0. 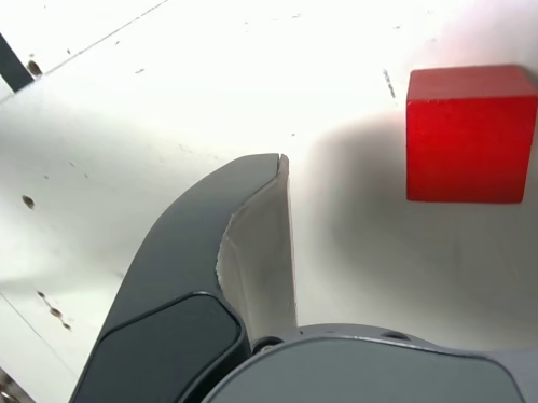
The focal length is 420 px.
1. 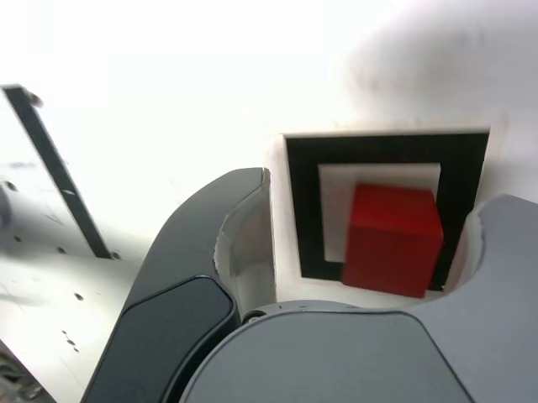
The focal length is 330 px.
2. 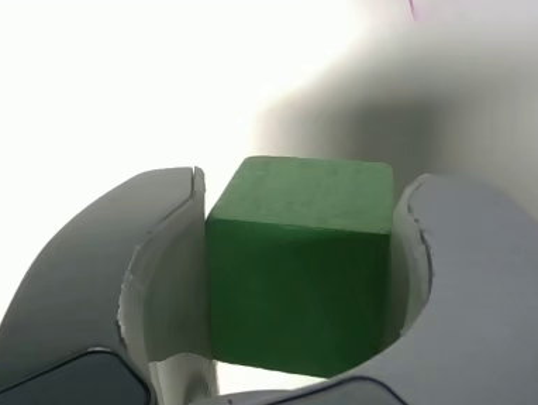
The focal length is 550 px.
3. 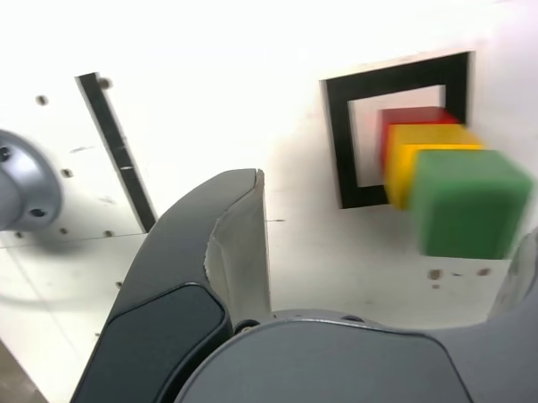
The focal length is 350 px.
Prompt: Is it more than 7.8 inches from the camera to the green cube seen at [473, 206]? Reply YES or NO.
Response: NO

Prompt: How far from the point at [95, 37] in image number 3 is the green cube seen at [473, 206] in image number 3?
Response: Estimated: 10.8 inches.

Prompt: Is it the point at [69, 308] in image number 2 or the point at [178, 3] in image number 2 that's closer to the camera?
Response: The point at [69, 308] in image number 2, I think.

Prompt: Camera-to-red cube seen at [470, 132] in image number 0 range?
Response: Approximately 5.5 inches.

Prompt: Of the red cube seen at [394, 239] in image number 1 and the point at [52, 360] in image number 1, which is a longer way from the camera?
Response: The more distant is the point at [52, 360] in image number 1.

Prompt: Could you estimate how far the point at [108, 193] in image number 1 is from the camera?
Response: I'd say 9.6 inches.

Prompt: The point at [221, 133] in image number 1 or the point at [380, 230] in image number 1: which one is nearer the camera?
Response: The closer one is the point at [380, 230] in image number 1.

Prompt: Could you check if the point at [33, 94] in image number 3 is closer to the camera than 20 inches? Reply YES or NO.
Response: YES

